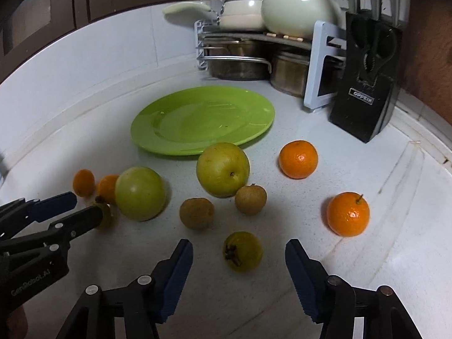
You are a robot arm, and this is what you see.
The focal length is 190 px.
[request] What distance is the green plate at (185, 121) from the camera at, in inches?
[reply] 10.9 in.
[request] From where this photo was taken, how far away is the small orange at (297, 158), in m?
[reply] 0.181 m.
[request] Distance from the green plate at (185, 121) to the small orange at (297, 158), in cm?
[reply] 18.5 cm.
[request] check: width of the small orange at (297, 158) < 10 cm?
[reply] Yes.
